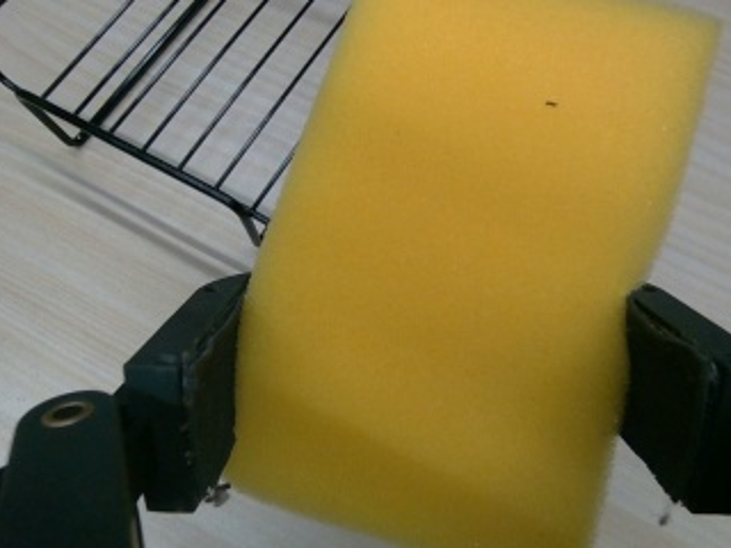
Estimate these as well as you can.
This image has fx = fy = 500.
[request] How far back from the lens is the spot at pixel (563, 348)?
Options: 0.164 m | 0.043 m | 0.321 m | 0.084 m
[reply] 0.084 m
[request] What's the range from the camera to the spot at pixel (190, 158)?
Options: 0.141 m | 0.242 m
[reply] 0.242 m
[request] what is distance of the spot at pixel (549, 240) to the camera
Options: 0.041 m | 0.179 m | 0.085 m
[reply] 0.085 m
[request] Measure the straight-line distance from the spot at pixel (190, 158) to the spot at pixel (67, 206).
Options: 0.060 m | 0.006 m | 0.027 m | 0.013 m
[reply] 0.060 m
